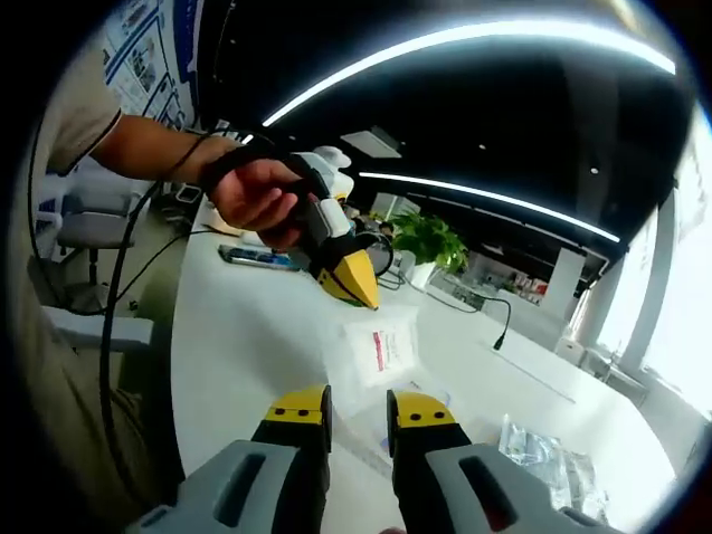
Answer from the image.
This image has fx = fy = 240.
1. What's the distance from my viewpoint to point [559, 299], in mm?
3516 mm.
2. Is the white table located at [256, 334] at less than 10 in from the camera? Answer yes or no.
Yes.
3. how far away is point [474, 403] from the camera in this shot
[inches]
9 in.
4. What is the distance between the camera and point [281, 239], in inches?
8 in.
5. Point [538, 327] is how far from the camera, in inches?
34 in.
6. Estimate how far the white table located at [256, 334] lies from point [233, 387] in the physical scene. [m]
0.08 m.
